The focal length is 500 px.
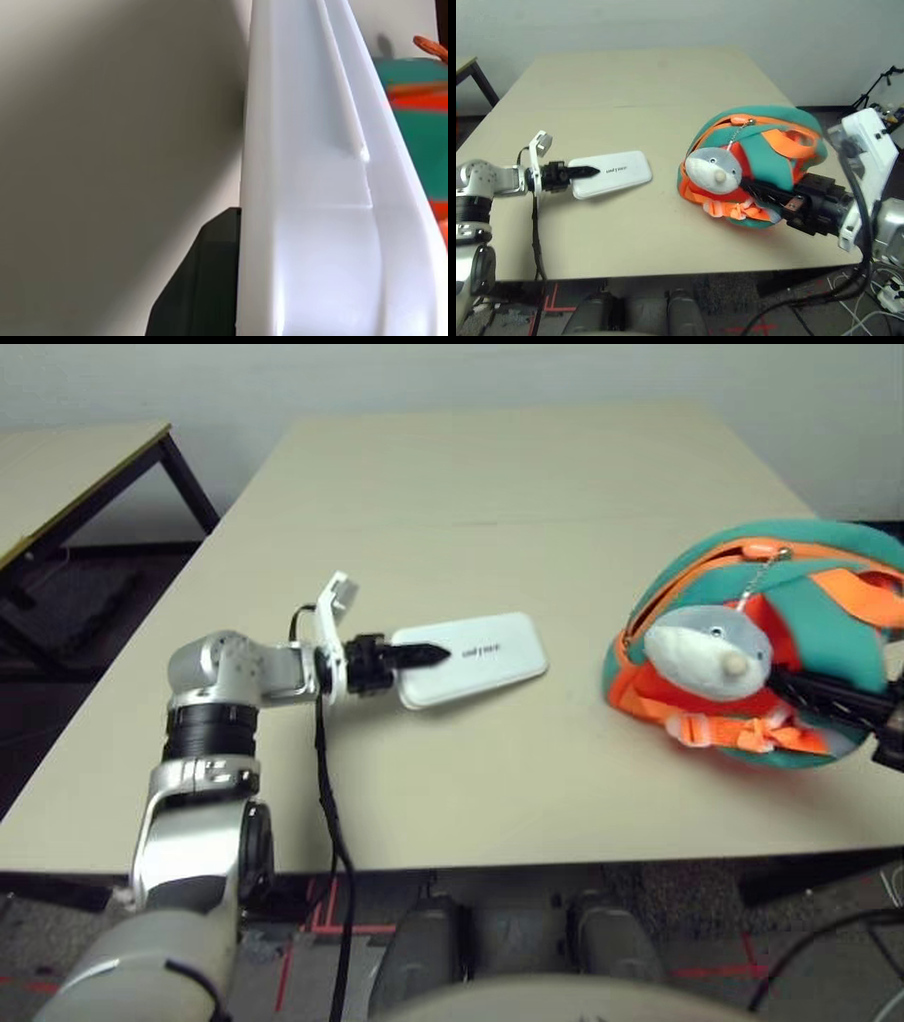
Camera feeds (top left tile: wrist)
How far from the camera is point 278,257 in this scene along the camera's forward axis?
2.84 inches

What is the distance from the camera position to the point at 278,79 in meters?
0.110

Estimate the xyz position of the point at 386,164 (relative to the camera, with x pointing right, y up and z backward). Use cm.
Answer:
(2.9, 0.1, -8.8)

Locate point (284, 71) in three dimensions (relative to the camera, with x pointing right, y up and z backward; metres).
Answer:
(0.014, 0.021, -0.112)

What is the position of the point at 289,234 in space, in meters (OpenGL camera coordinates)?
(0.010, -0.010, -0.075)

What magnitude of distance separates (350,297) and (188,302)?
1.29 inches

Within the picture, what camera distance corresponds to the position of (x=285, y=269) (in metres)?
0.071

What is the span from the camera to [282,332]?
6.7 cm

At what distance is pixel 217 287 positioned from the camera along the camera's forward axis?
91mm

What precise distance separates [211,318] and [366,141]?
0.043 m

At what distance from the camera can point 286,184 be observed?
3.26 inches

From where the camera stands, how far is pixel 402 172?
87 mm

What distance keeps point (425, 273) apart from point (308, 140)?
0.109 ft

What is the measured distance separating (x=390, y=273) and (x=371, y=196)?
15 millimetres

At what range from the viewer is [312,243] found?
74 mm

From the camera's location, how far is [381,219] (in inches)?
3.04
